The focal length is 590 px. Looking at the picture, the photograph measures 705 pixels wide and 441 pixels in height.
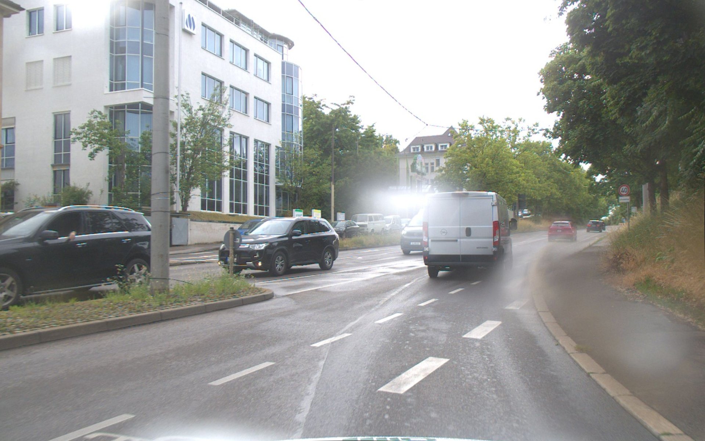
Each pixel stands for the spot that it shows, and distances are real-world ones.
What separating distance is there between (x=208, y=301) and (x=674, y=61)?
9689 mm

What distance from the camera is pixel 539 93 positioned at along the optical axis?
85.0 ft

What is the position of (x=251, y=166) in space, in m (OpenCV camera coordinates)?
(-8.64, -3.91, 48.01)

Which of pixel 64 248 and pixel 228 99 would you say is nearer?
pixel 64 248

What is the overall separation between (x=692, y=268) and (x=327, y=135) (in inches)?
2180

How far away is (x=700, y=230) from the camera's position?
11.0 m

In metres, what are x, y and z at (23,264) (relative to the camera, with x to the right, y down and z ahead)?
(-5.67, 0.76, 10.02)

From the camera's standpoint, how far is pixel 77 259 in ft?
36.5

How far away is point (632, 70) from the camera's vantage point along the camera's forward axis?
12.3 m

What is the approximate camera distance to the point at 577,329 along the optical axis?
8.43 metres

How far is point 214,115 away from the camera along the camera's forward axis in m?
36.3

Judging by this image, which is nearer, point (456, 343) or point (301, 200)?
point (456, 343)

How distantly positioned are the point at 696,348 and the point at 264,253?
11320 millimetres

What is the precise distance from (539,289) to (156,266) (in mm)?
7862

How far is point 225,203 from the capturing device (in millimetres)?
44344

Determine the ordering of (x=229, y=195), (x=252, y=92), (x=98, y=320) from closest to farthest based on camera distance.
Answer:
1. (x=98, y=320)
2. (x=229, y=195)
3. (x=252, y=92)

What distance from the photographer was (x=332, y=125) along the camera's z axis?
63.8 metres

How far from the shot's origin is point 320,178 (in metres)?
53.6

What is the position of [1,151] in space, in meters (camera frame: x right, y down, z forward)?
(-16.88, -2.94, 28.06)

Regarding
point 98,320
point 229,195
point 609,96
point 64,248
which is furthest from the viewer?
point 229,195

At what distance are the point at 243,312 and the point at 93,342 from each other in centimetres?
294

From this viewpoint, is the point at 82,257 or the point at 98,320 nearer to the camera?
the point at 98,320

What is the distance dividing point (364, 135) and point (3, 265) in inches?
2362
